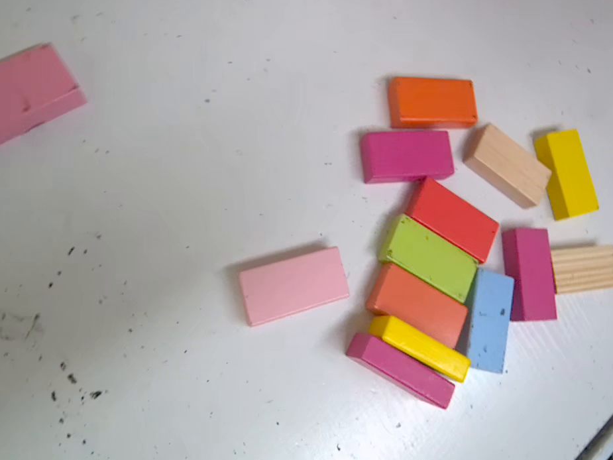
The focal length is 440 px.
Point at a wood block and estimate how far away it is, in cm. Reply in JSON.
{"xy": [505, 166], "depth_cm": 30.6}
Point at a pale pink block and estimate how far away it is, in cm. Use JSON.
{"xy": [285, 287], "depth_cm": 25.0}
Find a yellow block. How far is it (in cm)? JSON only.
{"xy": [558, 149], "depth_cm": 32.2}
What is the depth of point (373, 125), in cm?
29.7
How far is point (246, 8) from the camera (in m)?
0.28
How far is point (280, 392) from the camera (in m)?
0.25
